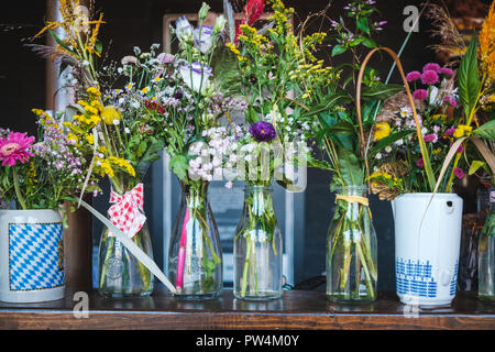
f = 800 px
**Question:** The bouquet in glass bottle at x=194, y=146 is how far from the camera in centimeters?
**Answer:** Approx. 126cm.

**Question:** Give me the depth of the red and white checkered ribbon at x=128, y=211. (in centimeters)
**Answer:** Approx. 130cm.

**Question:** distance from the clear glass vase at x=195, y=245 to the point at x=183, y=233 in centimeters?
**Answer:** Approx. 3cm.

